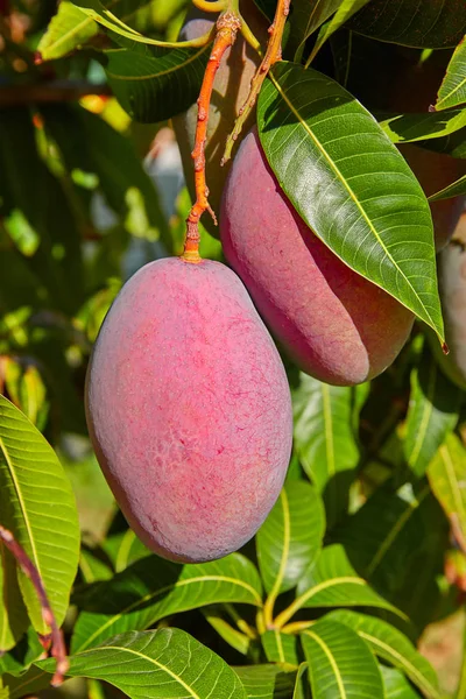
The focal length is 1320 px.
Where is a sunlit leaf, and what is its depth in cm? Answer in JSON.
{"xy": [351, 185], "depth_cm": 54.2}
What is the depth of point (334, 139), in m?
0.546
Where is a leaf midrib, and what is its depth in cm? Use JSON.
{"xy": [354, 199], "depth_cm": 54.1}
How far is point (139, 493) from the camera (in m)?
0.538
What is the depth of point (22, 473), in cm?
59.2
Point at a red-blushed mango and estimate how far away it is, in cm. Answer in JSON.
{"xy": [189, 409], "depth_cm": 52.4}
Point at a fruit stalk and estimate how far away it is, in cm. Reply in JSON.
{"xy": [202, 132], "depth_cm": 53.2}
